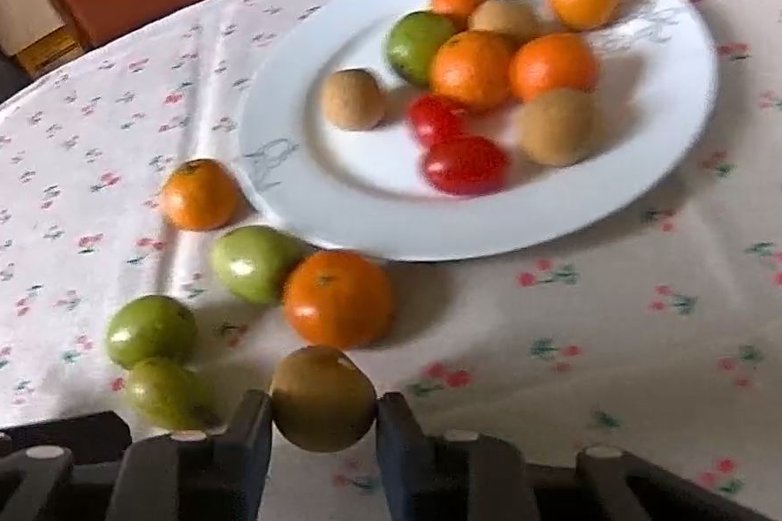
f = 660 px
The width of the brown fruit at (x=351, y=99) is 2.6 cm.
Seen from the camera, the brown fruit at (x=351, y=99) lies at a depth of 25.7 cm.
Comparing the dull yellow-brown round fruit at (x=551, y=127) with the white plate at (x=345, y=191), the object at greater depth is the white plate.
